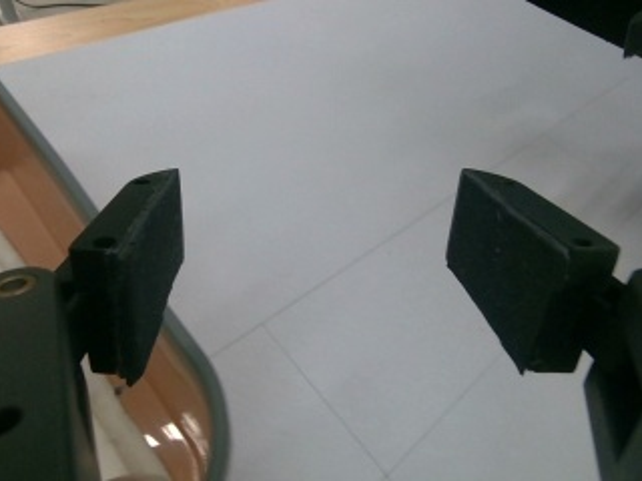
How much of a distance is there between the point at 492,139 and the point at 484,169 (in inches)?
1.61

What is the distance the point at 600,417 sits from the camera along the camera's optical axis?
0.073 m

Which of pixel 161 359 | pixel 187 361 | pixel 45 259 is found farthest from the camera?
pixel 45 259

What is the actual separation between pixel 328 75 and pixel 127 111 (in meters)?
0.173

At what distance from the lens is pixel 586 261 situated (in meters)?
0.077

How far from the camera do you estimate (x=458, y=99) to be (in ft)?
1.291

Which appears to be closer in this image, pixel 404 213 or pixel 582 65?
pixel 404 213

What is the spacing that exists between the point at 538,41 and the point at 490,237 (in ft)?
1.653

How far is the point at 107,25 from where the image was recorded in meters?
0.414

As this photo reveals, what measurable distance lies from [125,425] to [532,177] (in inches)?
12.48

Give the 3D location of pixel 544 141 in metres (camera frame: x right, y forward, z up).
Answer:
(0.185, 0.374, 0.082)

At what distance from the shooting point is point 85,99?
0.311 metres

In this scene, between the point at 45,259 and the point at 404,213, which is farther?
the point at 404,213

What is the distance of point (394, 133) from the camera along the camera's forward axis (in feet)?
1.141

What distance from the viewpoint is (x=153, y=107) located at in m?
0.318

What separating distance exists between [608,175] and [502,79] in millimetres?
136

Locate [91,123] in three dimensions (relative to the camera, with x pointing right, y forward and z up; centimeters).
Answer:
(-16.4, 29.6, 8.4)

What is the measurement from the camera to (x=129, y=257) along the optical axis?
0.074 metres

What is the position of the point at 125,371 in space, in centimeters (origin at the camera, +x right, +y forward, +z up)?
(-3.7, 7.9, -2.5)

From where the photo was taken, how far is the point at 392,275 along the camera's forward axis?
26.4 cm

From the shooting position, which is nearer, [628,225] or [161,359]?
[161,359]

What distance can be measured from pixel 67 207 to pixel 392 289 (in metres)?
0.175

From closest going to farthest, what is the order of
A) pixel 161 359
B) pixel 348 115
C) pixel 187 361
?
1. pixel 187 361
2. pixel 161 359
3. pixel 348 115
